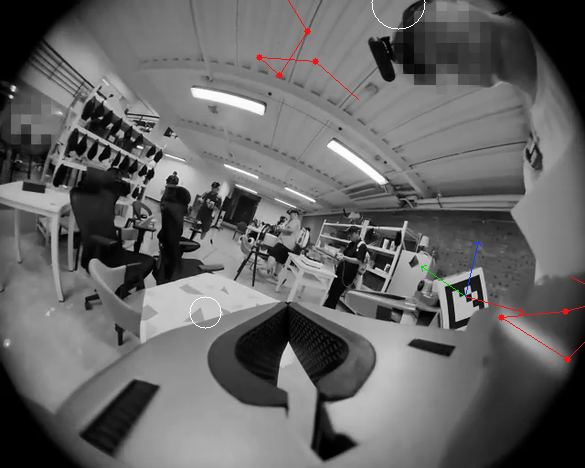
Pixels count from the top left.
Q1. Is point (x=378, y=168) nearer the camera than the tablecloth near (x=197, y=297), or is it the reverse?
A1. tablecloth near (x=197, y=297)

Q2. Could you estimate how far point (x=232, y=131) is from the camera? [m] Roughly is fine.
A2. 2.7

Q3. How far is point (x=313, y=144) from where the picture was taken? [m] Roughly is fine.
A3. 2.5

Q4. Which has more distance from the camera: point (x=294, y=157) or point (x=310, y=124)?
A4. point (x=294, y=157)

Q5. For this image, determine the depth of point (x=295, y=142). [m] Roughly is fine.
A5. 2.6

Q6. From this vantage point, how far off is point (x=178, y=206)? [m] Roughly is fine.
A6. 0.8

